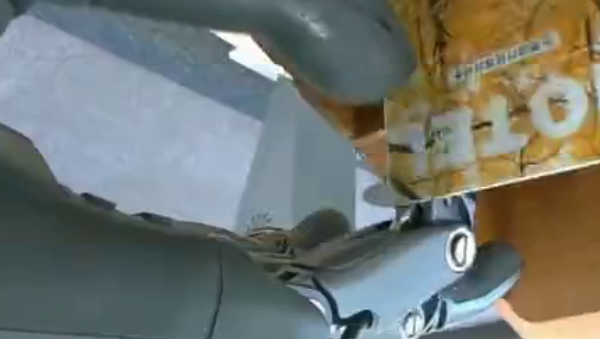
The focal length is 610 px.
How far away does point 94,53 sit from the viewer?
166.8 cm

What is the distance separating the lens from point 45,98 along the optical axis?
1.90 metres

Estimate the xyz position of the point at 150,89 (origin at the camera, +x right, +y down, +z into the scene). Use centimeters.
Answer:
(-42.8, -23.5, 183.4)

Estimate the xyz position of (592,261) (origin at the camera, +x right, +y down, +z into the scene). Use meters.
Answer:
(0.088, 0.028, 0.174)

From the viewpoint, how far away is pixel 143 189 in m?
2.57

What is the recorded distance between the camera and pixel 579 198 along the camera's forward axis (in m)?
0.18

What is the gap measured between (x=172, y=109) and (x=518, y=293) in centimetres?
183.5

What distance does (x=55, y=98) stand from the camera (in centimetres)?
189.6

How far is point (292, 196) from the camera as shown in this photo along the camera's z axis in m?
1.29

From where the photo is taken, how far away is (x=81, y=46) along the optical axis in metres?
1.64

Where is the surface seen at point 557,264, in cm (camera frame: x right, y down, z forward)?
(8.1, 3.0, 18.2)

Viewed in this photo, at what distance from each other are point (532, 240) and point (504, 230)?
1.1cm

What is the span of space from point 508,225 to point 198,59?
155.2 cm

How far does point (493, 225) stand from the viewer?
202 millimetres

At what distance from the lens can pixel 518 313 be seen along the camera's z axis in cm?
18.7
